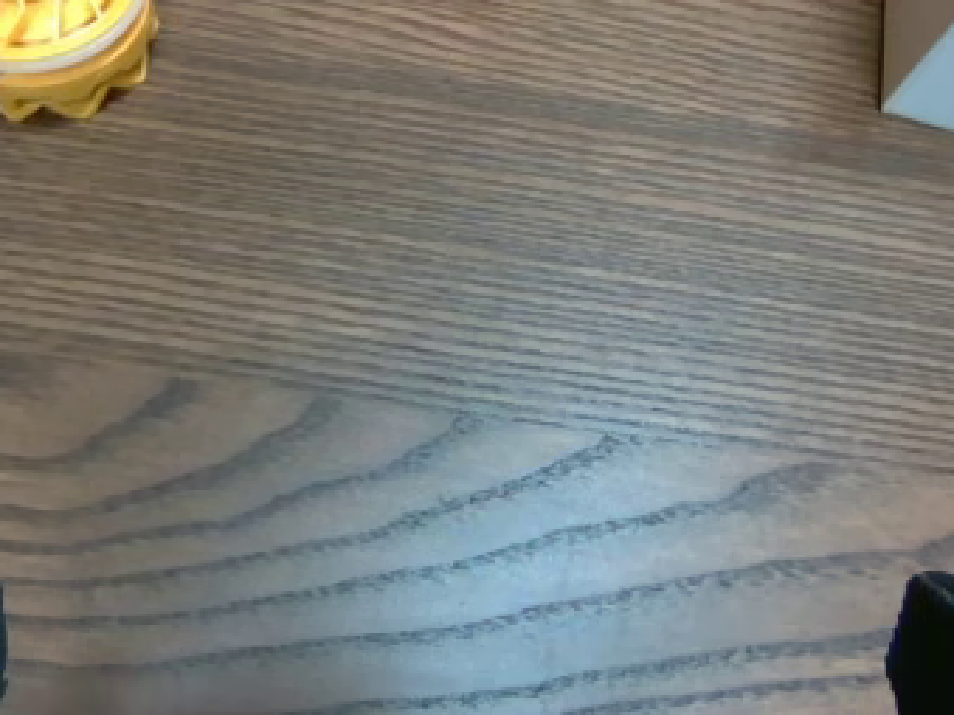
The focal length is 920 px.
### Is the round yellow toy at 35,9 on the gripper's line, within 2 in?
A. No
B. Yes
A

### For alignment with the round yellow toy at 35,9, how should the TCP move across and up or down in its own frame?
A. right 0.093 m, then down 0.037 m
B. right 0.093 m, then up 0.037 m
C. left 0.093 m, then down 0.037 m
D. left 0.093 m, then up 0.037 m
D

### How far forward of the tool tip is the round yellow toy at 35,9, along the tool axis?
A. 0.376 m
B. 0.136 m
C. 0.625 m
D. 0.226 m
B

